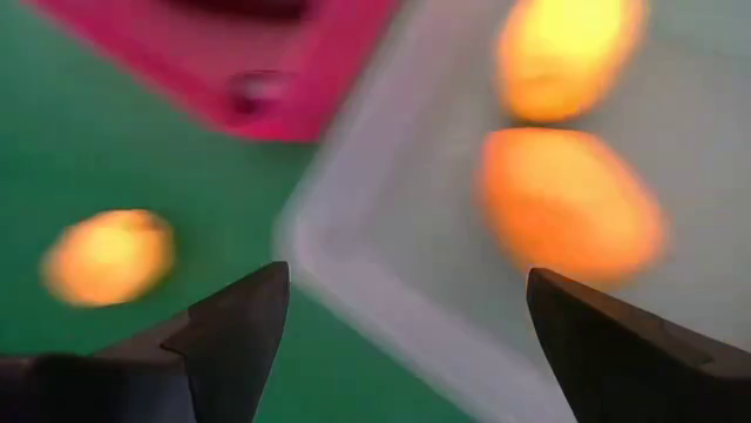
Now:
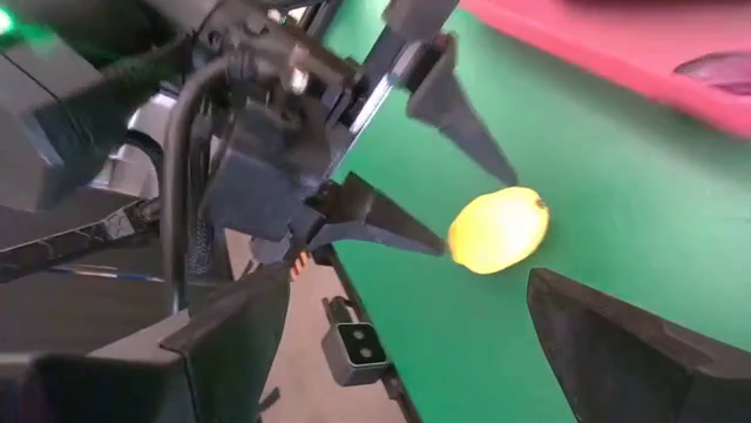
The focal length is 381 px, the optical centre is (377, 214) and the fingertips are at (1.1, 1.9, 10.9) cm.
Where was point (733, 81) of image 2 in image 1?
[272, 97]
